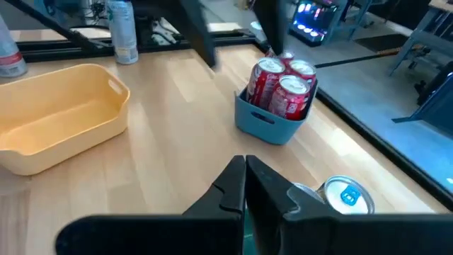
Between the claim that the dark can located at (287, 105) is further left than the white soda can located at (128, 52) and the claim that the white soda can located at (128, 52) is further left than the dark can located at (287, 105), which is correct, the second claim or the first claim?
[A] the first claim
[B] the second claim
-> B
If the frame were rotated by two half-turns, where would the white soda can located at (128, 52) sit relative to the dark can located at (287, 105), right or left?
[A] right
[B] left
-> B
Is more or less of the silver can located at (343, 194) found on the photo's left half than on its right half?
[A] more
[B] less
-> B
